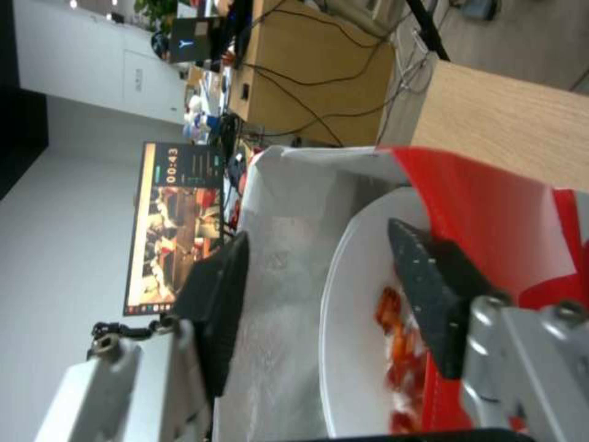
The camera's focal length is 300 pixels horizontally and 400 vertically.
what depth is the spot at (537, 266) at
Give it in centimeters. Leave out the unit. 16.9
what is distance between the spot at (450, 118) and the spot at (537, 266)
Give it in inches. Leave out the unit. 12.5
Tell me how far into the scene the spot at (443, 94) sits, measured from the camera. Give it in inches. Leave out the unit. 18.1
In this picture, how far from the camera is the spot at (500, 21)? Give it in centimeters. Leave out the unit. 117.7
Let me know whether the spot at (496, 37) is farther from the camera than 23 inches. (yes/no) yes
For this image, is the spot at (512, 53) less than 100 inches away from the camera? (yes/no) yes
